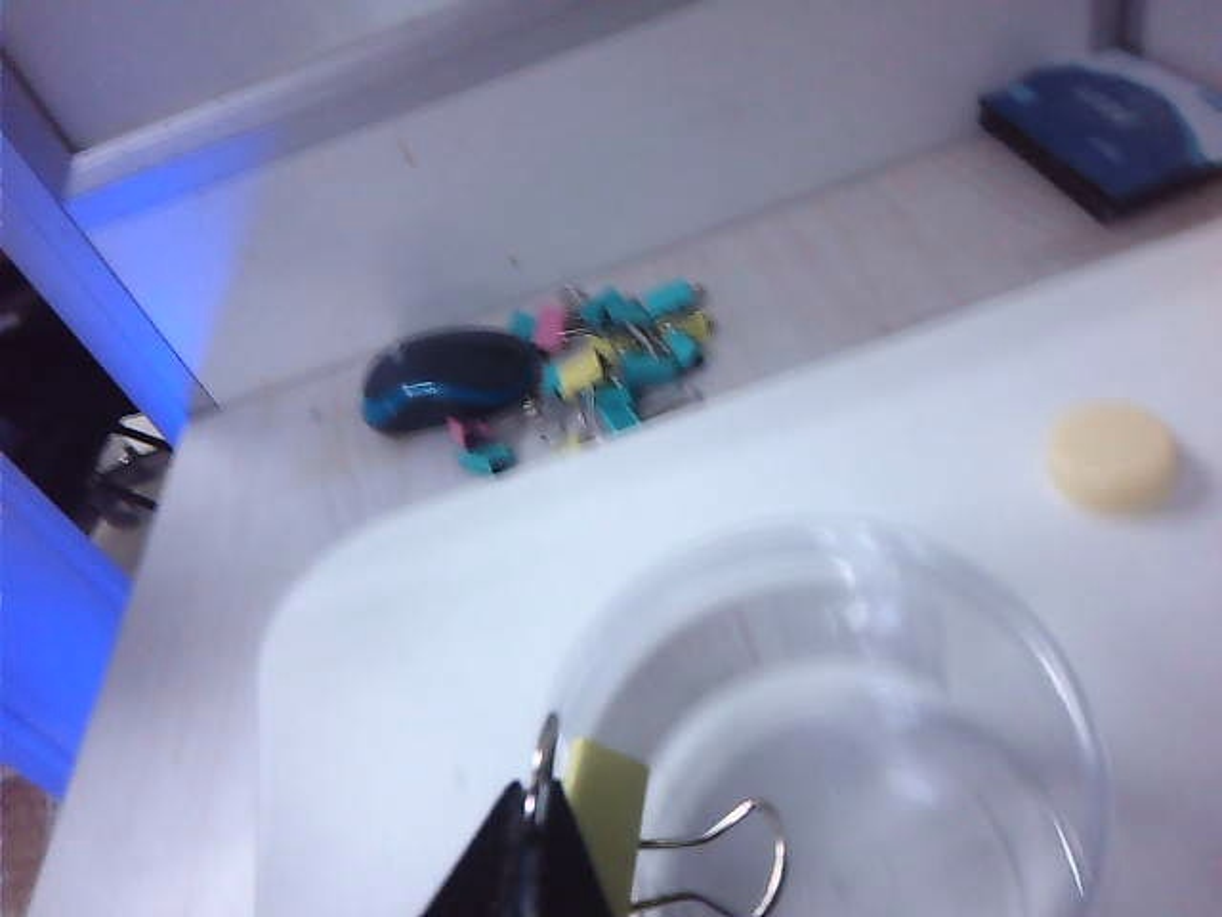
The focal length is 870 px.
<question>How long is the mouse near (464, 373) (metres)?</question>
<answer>0.097 m</answer>
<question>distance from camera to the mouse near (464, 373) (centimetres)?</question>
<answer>45.1 cm</answer>
